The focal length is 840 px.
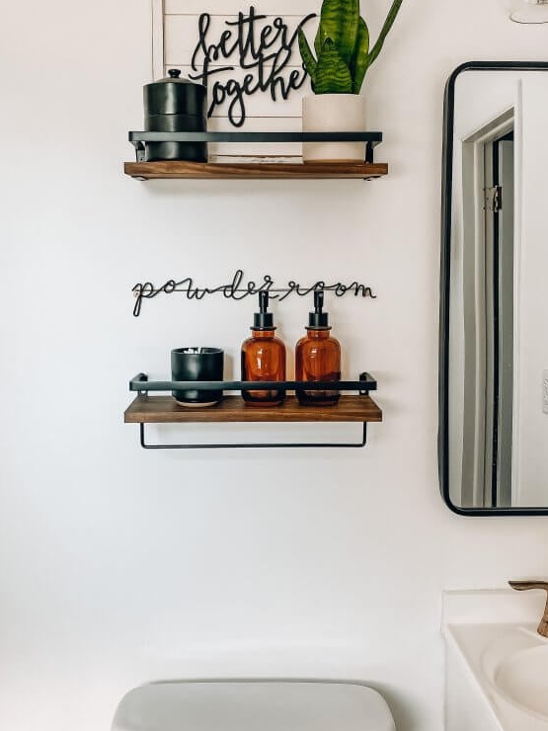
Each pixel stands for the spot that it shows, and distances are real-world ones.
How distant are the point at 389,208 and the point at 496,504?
0.54 meters

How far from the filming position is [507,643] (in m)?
1.41

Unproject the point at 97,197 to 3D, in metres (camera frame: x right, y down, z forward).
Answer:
(-0.30, -0.29, 1.42)

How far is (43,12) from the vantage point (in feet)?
4.56

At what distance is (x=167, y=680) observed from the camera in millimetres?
1504

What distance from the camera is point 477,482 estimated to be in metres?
1.46

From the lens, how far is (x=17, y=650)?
1.50 metres

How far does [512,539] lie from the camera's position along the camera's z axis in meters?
1.50

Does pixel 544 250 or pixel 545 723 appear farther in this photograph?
pixel 544 250

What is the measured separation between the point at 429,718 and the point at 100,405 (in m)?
0.81

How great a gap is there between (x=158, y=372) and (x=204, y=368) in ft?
0.42

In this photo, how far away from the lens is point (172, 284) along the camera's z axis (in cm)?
144

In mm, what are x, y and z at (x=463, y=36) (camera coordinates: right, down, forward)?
(322, -559, 1412)

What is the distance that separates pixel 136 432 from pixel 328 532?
14.9 inches

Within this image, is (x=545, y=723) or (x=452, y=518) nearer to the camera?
(x=545, y=723)

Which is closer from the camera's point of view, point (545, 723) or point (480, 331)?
point (545, 723)

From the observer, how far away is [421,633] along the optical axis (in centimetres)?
151

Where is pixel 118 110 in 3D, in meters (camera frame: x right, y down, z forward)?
(-0.26, -0.43, 1.41)

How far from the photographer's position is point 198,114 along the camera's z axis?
1.33m

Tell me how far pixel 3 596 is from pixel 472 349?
92cm

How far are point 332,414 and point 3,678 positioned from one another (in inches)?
29.7
